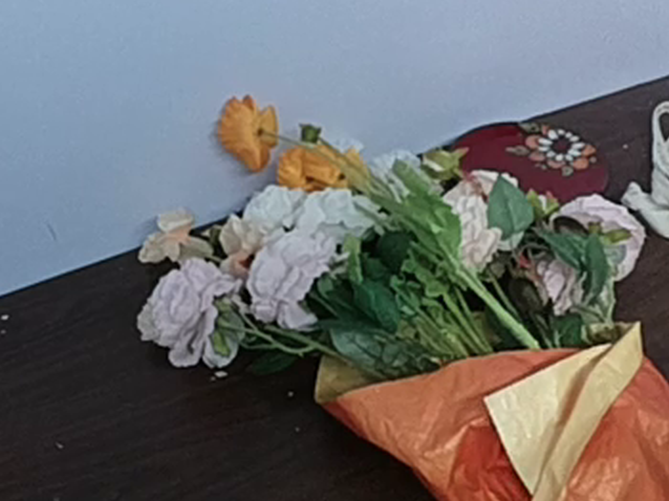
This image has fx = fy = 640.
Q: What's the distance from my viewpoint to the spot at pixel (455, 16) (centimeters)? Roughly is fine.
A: About 59 centimeters.
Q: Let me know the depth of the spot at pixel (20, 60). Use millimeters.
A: Estimated at 444 millimeters.
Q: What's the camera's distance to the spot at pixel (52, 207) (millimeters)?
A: Roughly 525 millimeters from the viewpoint.
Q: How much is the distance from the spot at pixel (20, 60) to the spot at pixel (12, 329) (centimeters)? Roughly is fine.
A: I get 22 centimeters.
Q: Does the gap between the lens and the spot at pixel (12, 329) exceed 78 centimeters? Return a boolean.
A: False
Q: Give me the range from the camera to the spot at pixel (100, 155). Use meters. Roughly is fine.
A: I'd estimate 0.52 meters.
